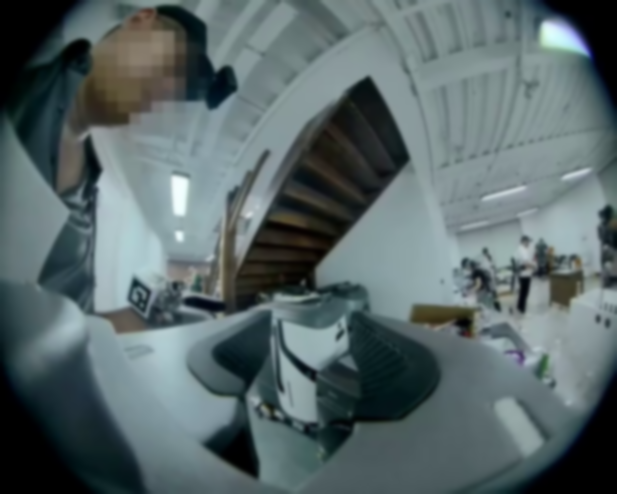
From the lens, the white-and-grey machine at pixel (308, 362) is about 71.4 centimeters away.
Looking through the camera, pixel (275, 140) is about 103.3 centimeters away.
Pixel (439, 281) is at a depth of 120.5 centimeters.
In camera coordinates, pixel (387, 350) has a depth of 7.0 centimeters.
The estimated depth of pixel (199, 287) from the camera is 354.9 centimeters.
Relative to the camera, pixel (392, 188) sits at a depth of 161.5 centimeters.
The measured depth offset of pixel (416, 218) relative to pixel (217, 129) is 61.9 centimeters.
